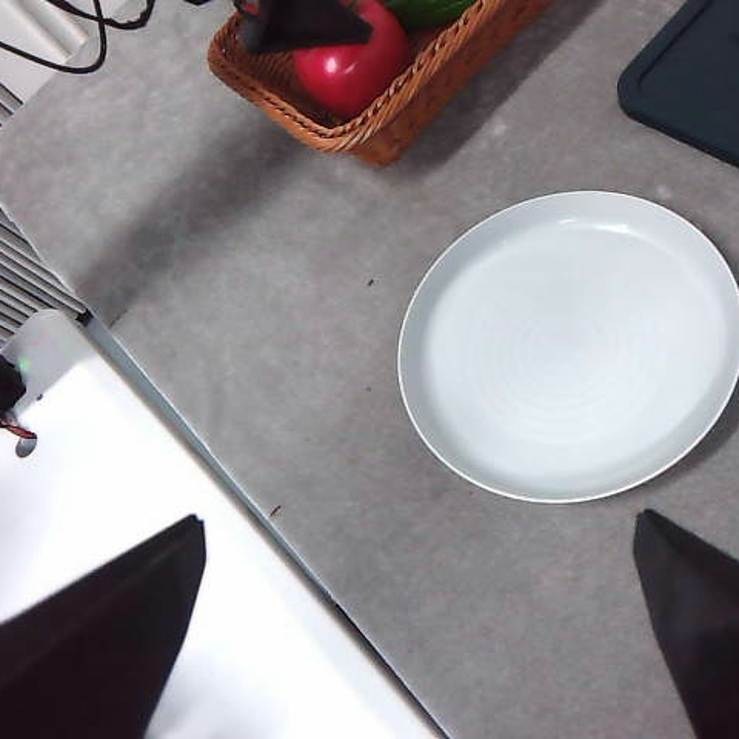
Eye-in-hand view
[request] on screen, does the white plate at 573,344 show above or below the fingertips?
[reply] above
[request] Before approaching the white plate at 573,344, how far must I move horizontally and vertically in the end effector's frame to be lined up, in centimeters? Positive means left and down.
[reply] (-8.6, +5.6)
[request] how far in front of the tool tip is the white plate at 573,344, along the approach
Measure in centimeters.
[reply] 26.3
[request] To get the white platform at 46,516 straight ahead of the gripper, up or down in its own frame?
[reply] down
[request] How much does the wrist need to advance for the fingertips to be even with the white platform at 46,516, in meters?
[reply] 0.309
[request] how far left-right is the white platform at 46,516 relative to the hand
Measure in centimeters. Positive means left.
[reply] +25.9
